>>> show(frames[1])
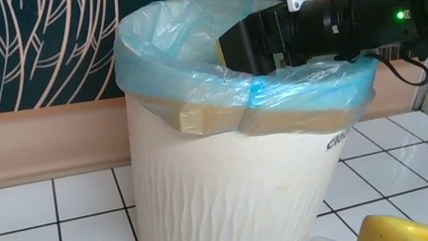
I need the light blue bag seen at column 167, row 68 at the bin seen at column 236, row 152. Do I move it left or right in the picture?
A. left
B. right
B.
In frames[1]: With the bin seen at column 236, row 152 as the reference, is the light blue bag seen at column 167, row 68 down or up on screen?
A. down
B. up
B.
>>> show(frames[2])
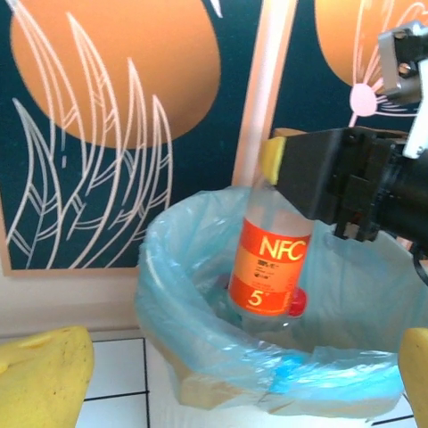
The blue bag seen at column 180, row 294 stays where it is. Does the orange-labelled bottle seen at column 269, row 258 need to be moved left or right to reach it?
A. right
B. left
B.
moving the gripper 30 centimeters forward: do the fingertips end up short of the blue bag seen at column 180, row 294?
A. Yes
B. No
B.
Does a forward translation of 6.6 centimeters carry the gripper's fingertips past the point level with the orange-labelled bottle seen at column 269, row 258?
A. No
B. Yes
A.
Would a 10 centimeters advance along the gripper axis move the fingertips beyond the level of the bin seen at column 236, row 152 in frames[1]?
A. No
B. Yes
A.
